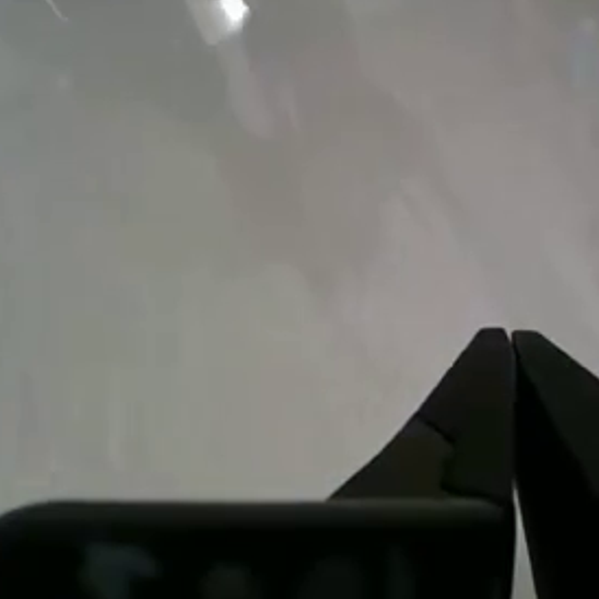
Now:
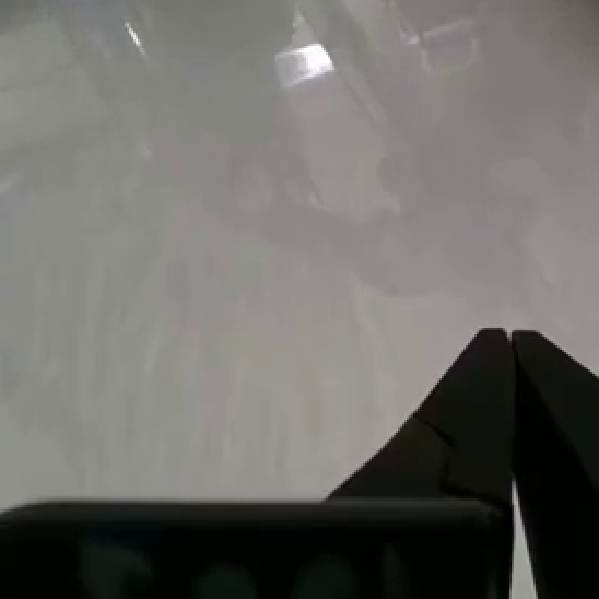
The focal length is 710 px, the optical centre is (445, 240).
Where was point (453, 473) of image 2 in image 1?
on the gripper
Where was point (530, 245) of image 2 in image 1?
[469, 116]
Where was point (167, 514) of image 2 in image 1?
on the gripper
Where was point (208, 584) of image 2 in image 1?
on the gripper
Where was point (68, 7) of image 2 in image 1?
out of view
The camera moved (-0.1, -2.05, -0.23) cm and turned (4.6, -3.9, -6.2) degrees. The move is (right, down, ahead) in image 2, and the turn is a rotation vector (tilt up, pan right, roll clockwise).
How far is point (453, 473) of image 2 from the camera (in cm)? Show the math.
In image 1: it moves with the camera, so can't triangulate
Depth by eye ≈ 6.3 cm
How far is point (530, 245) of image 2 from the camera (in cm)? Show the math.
In image 1: (469, 116)
Lens distortion: small
Without the rotation = (469, 116) rotated by (-4.6, 3.9, 6.2) degrees = (527, 179)
Disparity in y = 179 − 245 = -66 px
Pixels from centre = 179 − 240 = -61 px
Depth = (focal length × move down − pixels from centre × move ahead) / disparity = (710 × (-2.05) − (-61) × (-0.23)) / (-66) = (-1455.5 − 14.03) / (-66) = -1469.53 / (-66) = 22.3 cm
